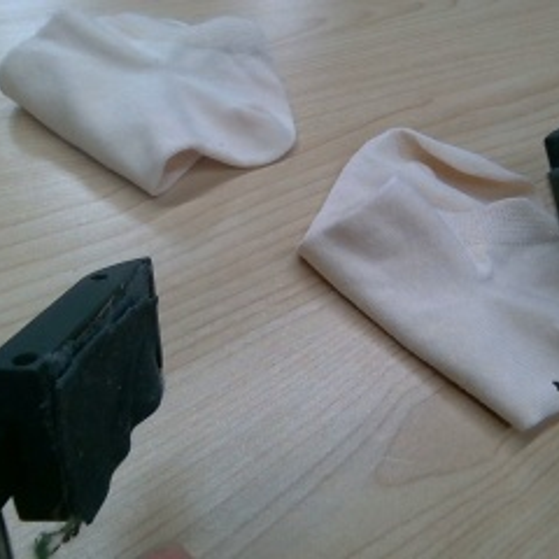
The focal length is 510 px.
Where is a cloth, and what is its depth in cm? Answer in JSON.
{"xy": [157, 92], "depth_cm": 18.6}
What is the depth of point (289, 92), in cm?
24.0
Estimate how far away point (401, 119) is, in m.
0.239
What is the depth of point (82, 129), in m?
0.179
